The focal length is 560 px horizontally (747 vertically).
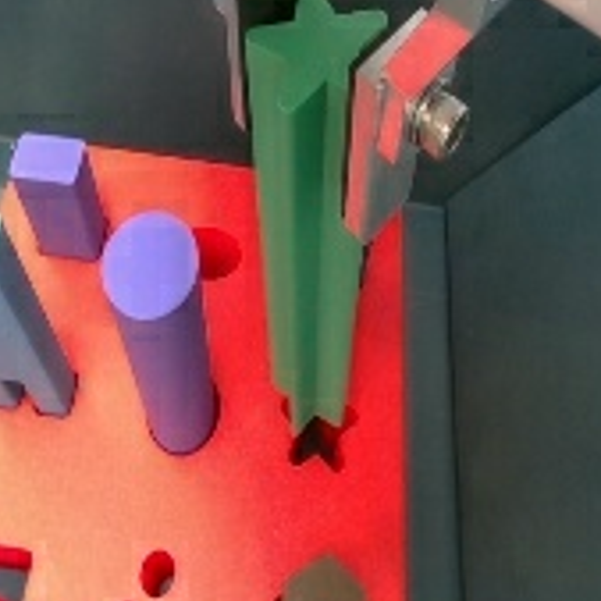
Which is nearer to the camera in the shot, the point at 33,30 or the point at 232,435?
the point at 232,435

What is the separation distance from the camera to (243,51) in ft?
0.46

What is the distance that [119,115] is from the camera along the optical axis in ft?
1.23

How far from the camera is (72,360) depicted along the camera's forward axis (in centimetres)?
27.9

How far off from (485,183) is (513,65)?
0.208 feet

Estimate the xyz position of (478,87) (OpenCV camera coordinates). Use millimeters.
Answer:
(110, -99, 339)

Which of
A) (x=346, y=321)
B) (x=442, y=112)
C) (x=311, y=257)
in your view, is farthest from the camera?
(x=346, y=321)

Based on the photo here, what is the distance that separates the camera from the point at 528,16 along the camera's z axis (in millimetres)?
308

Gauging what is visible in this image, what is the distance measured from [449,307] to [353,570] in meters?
0.16

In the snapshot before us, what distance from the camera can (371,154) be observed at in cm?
12.0

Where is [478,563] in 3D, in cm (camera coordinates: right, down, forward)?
(9.1, 10.1, 29.2)

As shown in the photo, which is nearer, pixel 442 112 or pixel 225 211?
pixel 442 112

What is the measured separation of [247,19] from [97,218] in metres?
0.18

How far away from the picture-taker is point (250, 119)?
0.496 ft

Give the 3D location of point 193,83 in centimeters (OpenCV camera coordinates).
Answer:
(-7.0, -10.7, 35.7)

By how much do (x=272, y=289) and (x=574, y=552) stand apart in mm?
179

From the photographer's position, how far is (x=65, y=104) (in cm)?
37.3

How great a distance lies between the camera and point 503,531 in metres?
0.29

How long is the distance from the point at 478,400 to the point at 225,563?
0.16 meters

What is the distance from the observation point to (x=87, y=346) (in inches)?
11.11

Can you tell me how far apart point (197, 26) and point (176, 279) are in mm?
193

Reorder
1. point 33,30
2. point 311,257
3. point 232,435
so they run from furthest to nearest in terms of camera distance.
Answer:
point 33,30
point 232,435
point 311,257

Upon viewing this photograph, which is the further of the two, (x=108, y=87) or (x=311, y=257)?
(x=108, y=87)
